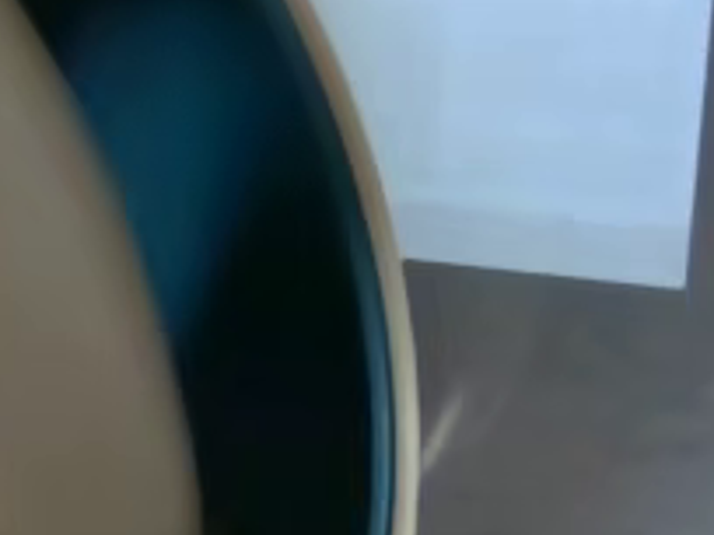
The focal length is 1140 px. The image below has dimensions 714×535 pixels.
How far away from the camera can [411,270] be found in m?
0.177

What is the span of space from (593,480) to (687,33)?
2.59 inches

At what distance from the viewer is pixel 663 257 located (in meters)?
0.168

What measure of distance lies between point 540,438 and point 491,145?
4.5 cm

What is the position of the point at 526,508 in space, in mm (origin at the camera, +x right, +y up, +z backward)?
(24, -36, -183)

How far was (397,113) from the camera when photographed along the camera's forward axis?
170 millimetres

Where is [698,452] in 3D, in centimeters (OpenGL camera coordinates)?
(4.6, -2.5, -17.5)

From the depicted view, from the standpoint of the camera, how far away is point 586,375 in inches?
6.90

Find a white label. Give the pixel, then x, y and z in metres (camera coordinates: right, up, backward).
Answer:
[512, 8], at (0.021, 0.036, -0.163)

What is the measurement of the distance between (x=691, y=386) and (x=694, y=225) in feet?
0.076

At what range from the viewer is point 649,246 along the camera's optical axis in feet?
0.551

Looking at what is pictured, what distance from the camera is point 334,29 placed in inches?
6.67

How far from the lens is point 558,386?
0.177 metres

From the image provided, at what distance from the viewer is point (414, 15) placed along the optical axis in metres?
0.166
